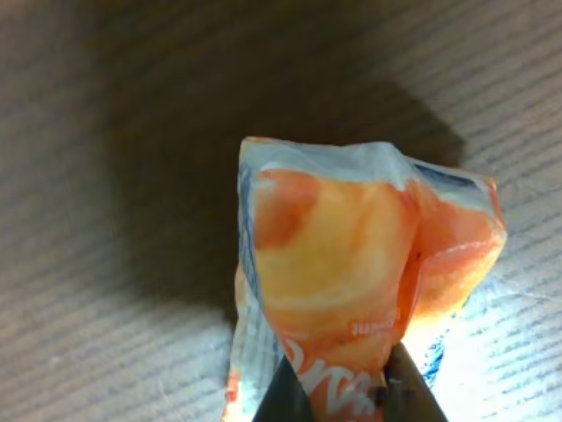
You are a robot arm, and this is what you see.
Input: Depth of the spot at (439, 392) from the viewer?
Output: 11.5 cm
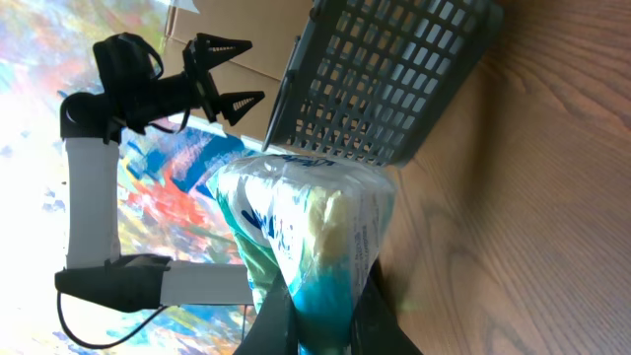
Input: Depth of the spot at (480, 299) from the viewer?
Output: 36.9 cm
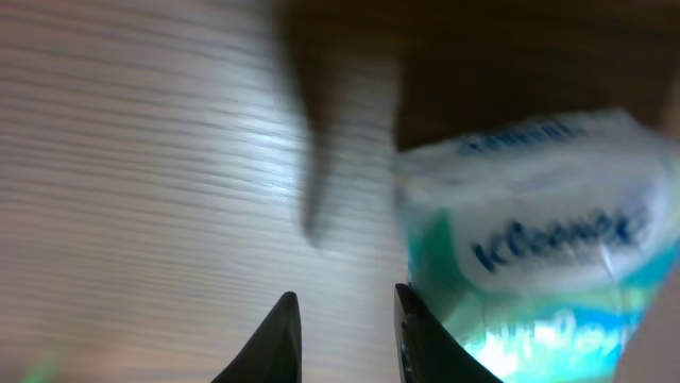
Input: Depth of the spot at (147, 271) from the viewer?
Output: 12.1 cm
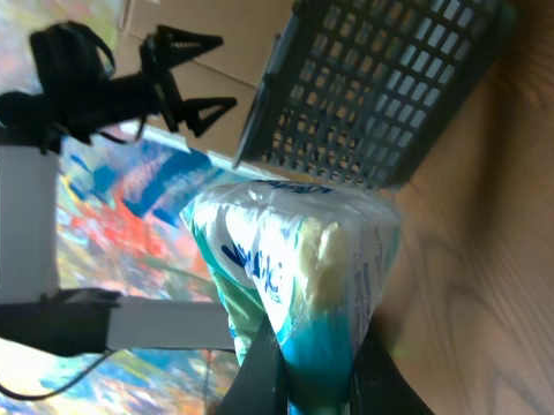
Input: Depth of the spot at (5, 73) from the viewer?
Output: 96.2 cm
